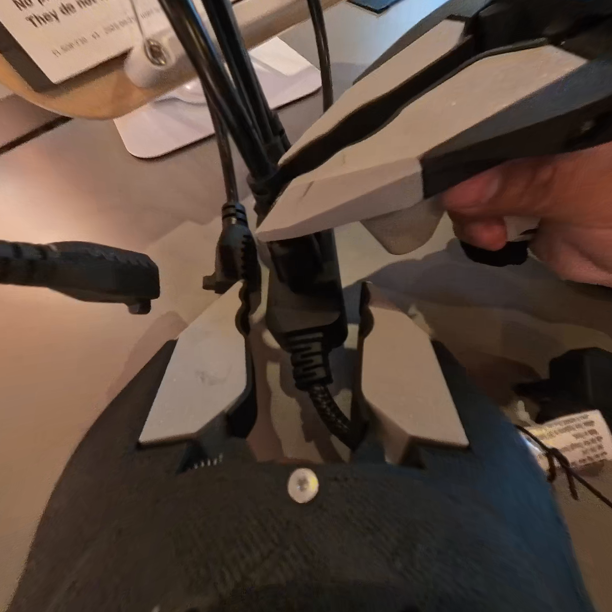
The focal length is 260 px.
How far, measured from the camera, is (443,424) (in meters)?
0.065

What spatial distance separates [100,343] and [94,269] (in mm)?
90

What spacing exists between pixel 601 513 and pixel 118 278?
25.7cm

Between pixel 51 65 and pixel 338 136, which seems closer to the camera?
pixel 338 136

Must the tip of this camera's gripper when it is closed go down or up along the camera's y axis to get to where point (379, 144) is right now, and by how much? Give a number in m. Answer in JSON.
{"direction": "up", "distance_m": 0.037}

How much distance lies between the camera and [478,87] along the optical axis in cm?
7.3

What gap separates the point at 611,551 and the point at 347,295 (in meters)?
0.176

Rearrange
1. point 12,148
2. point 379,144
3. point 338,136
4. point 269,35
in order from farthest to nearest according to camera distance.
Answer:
point 12,148, point 269,35, point 338,136, point 379,144

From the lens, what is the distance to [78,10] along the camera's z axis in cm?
13.7

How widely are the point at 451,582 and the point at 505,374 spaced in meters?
0.149

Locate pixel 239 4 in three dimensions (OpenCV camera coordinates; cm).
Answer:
(-4.2, -19.0, 16.2)

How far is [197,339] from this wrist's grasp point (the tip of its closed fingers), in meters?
0.077

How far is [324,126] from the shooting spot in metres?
0.102

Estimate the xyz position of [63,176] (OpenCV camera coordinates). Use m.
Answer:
(-0.237, -0.126, 0.251)

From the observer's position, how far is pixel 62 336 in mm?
181

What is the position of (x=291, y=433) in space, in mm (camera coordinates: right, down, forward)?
(-8, 73, 147)

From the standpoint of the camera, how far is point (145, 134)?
0.267m

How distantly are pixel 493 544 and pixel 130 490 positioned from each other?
0.068m

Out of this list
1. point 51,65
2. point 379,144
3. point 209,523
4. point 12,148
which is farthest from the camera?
point 12,148

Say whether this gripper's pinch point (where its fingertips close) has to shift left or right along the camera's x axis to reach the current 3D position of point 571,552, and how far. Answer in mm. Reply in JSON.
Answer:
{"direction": "right", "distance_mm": 47}

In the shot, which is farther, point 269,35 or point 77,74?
point 269,35

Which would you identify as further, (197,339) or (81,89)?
(81,89)

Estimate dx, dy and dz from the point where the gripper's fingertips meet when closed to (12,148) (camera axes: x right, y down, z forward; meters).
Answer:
(-0.316, -0.155, 0.124)

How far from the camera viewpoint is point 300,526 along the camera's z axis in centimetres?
4.5

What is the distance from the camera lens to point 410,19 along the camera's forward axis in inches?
13.27

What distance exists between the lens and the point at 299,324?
116mm

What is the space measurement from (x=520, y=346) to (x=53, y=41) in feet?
1.030
